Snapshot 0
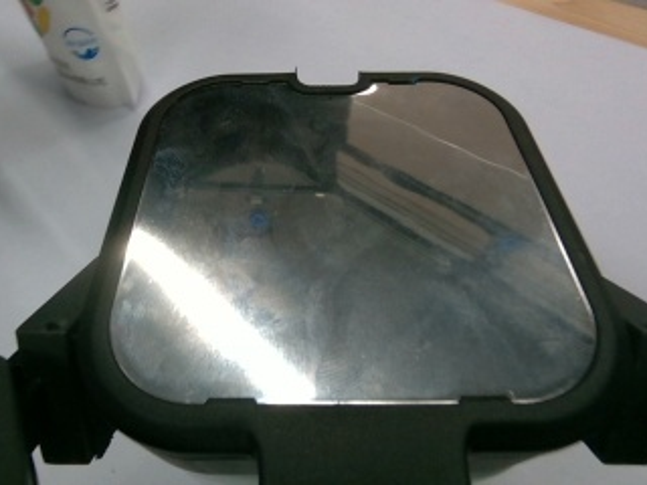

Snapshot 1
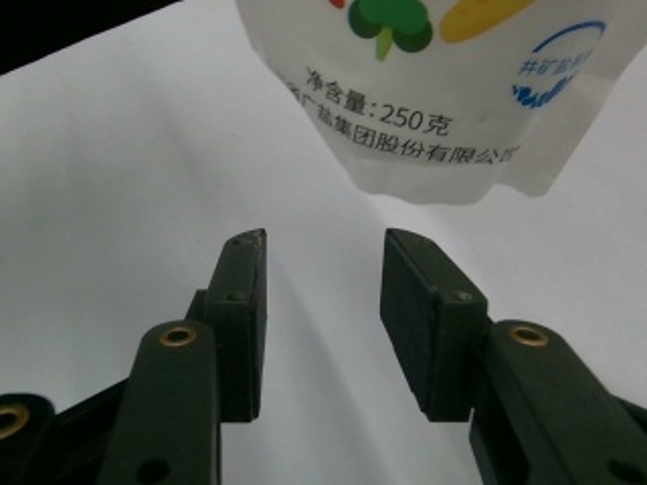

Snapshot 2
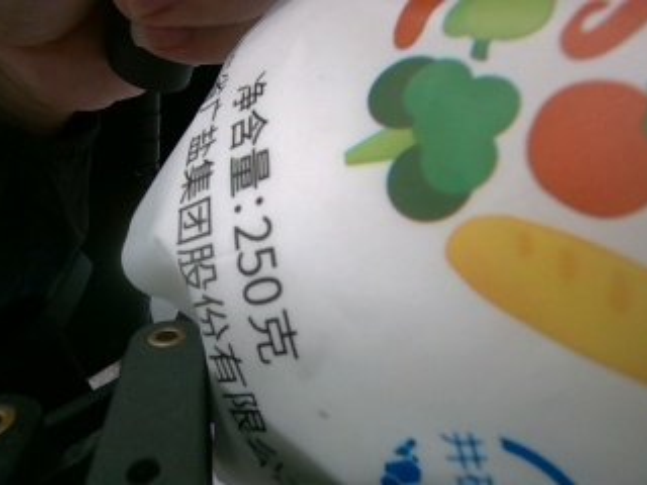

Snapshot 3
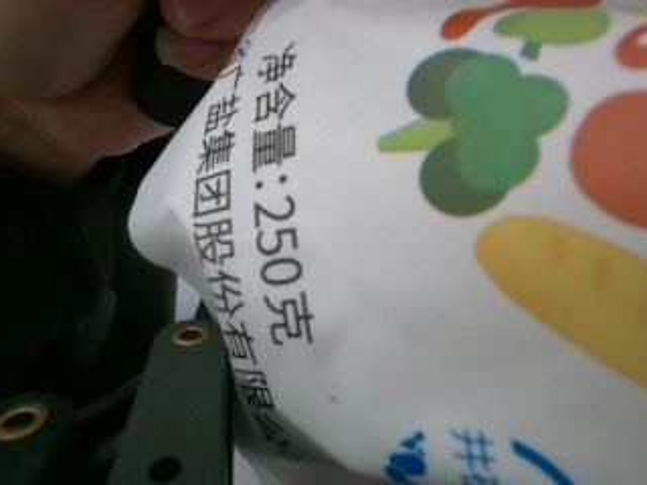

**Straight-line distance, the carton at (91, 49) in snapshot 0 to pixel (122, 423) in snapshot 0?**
About 24.0 centimetres

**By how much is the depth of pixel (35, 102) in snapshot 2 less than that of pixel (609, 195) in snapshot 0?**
6.1 centimetres

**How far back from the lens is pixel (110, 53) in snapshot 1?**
About 32.9 centimetres

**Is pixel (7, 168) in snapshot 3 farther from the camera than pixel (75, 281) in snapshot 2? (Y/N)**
N

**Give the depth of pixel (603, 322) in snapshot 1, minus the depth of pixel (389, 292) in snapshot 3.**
10.2 centimetres

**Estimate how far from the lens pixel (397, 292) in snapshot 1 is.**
About 9.5 centimetres

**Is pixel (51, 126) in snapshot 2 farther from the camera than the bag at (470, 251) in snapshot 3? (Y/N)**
Y

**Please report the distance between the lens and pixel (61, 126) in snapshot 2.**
About 17.2 centimetres

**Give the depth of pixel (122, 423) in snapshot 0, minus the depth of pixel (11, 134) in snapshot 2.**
-9.9 centimetres

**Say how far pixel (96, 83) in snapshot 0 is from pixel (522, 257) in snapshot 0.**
About 25.6 centimetres

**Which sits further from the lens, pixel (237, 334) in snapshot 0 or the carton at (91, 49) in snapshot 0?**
The carton at (91, 49) in snapshot 0

